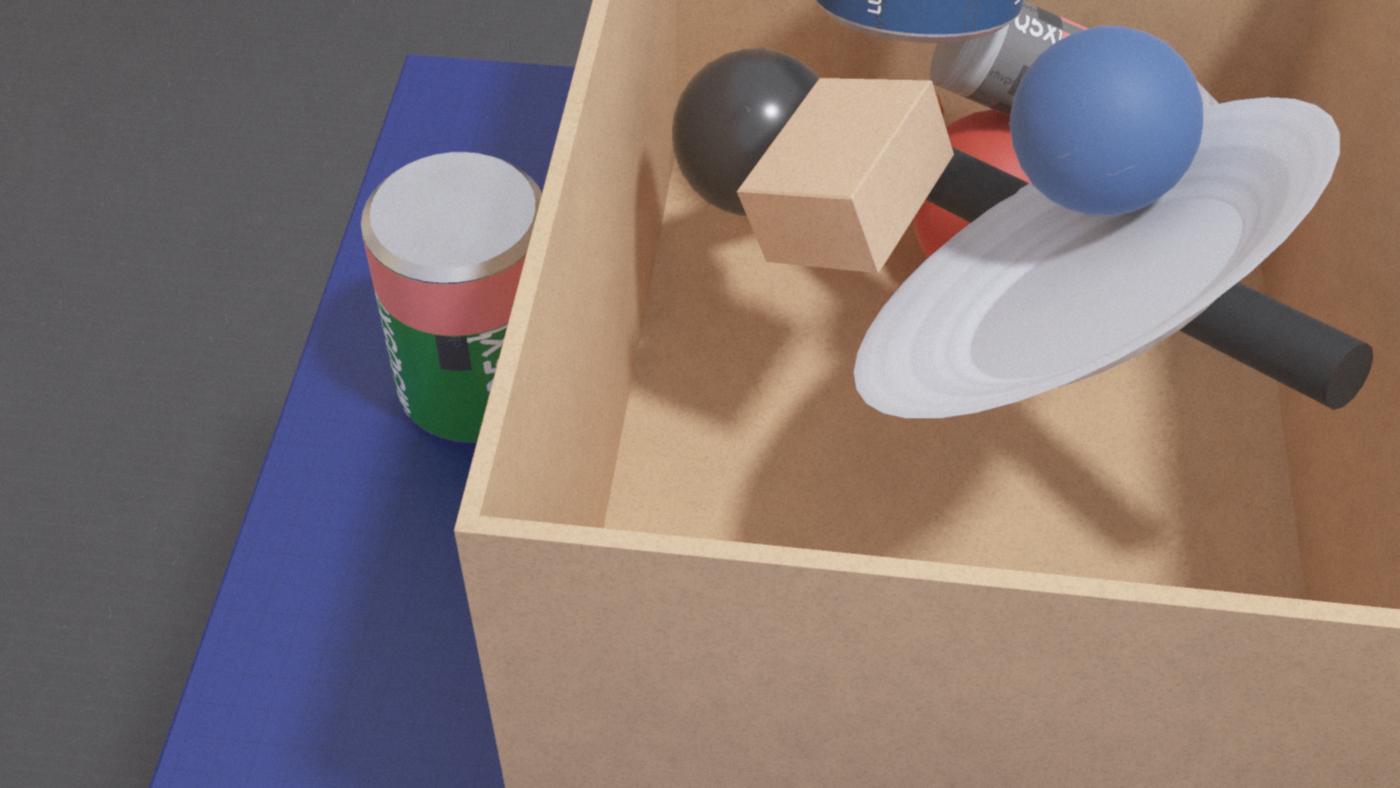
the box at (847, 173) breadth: 0.06m
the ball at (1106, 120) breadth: 0.06m
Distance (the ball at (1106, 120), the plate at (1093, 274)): 0.06m
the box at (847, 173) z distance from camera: 0.57m
